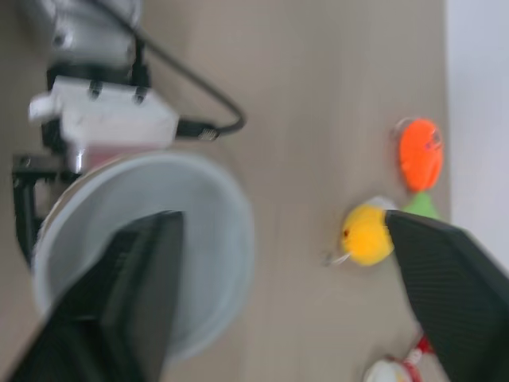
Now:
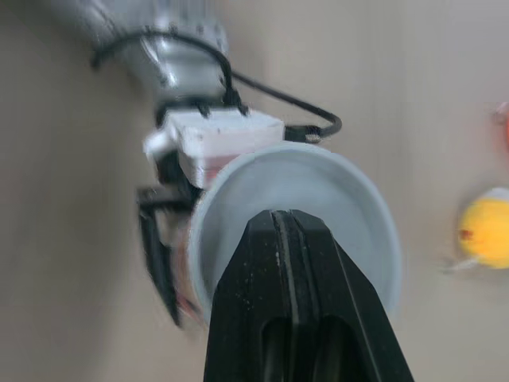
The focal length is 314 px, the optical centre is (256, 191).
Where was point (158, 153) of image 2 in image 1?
[43, 120]
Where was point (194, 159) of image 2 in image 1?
[71, 143]
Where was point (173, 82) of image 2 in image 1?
[70, 42]
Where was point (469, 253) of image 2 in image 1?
[346, 250]
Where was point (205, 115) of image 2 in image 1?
[95, 93]
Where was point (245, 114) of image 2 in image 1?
[141, 99]
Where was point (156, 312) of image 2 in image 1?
[22, 287]
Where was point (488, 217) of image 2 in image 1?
[366, 222]
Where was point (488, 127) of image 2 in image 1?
[386, 141]
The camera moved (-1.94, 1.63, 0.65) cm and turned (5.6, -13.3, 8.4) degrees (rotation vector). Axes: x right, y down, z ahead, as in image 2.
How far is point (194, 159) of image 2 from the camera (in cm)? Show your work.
In image 1: (71, 143)
Lens distortion: small
With the camera's turn undone = (71, 143) rotated by (-5.6, 13.3, -8.4) degrees = (157, 197)
Shift in y = 197 − 159 = 38 px
Pixels from centre = 197 − 191 = 6 px
Depth = (focal length × move down − pixels from centre × move ahead) / shift = (314 × 1.63 − 6 × 0.65) / 38 = (511.82 − 3.9) / 38 = 507.92 / 38 = 13.4 cm
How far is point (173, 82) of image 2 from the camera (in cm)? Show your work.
In image 1: (70, 42)
Lens distortion: small
With the camera's turn undone = (70, 42) rotated by (-5.6, 13.3, -8.4) degrees = (148, 111)
Shift in y = 111 − 82 = 29 px
Pixels from centre = 111 − 191 = -80 px
Depth = (focal length × move down − pixels from centre × move ahead) / shift = (314 × 1.63 − (-80) × 0.65) / 29 = (511.82 − (-52)) / 29 = 563.82 / 29 = 19.4 cm
